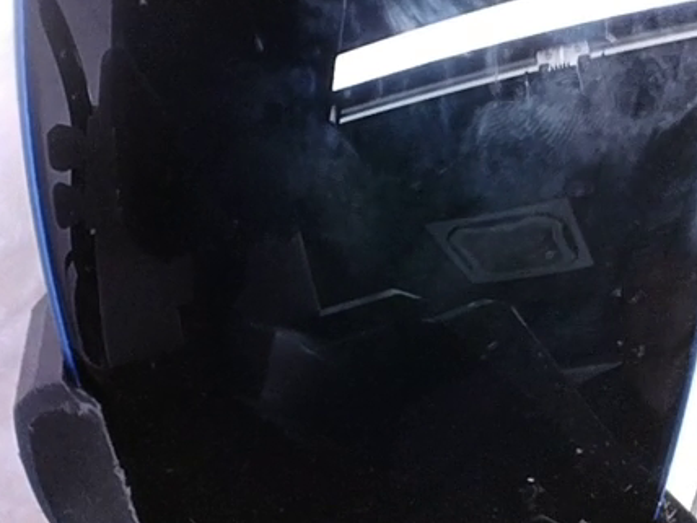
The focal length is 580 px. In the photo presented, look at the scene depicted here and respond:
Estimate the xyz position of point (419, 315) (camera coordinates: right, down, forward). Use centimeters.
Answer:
(0.7, 0.5, 5.6)

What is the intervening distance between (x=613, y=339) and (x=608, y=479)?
0.02 metres

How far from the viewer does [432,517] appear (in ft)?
0.21

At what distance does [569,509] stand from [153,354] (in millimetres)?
53

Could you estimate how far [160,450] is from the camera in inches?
2.34

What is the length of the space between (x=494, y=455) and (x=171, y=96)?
0.05 metres

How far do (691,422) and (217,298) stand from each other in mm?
367

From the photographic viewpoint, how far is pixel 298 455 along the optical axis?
6.0 cm

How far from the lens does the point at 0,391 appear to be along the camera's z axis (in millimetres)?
188

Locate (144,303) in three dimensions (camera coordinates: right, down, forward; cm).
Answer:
(-2.0, 0.4, 5.5)

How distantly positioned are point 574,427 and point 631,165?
31mm

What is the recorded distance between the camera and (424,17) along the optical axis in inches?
1.83

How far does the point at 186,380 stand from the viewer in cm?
5.7

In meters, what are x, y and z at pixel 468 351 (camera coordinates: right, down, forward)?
(0.012, 0.009, 0.057)

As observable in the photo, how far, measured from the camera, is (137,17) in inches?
1.72

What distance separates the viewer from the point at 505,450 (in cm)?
6.2

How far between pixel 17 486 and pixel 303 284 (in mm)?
186

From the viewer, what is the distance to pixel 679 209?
0.176 ft
